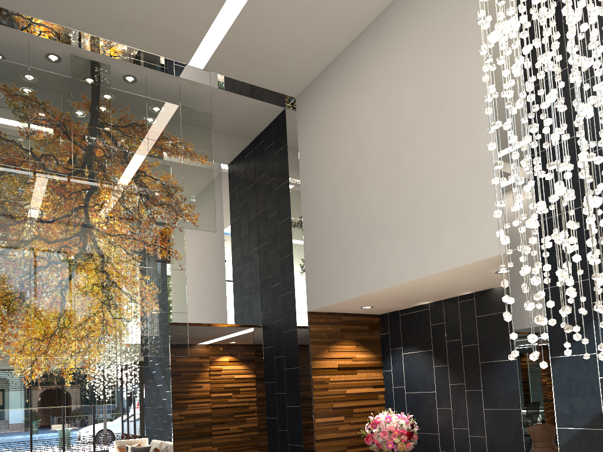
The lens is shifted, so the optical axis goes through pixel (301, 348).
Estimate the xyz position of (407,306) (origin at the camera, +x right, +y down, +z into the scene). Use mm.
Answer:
(1476, -581, 7091)

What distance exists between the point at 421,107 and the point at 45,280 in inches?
178

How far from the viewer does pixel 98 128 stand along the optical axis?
6.25 meters

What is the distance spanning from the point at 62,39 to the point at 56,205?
1952mm

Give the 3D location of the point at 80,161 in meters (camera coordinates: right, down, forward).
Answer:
(-2.66, -2.24, 6.10)

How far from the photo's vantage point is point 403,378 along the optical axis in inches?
288

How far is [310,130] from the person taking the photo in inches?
277

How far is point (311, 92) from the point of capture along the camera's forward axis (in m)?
7.02

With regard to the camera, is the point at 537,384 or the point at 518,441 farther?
the point at 518,441

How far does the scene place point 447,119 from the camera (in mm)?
4955

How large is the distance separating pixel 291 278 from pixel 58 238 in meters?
3.12

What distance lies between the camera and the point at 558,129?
273 centimetres

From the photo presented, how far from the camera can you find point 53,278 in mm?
5814

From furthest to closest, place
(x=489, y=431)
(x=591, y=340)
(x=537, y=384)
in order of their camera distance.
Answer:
(x=489, y=431)
(x=537, y=384)
(x=591, y=340)

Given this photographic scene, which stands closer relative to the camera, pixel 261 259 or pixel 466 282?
pixel 466 282

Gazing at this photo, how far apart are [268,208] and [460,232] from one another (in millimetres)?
4004

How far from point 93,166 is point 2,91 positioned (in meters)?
1.18

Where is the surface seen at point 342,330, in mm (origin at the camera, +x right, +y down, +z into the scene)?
(592, -253, 7347)

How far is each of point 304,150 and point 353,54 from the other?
54.5 inches

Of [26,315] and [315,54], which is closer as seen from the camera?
[26,315]

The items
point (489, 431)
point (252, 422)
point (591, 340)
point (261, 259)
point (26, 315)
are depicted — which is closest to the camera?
point (591, 340)

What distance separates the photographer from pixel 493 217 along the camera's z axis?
4507 mm

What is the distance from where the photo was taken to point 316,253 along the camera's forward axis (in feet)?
22.6
